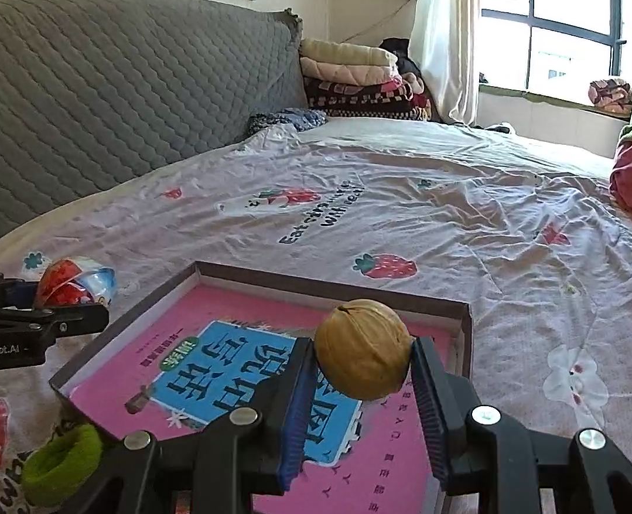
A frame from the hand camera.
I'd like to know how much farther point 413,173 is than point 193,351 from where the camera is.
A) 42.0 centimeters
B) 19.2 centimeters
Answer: A) 42.0 centimeters
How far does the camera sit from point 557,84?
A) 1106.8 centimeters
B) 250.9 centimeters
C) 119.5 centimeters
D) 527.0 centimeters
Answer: B) 250.9 centimeters
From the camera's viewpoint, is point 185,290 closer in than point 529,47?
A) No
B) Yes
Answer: B) Yes
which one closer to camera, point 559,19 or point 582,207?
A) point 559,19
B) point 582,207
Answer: B) point 582,207
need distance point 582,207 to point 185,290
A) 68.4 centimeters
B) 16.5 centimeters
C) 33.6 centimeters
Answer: A) 68.4 centimeters
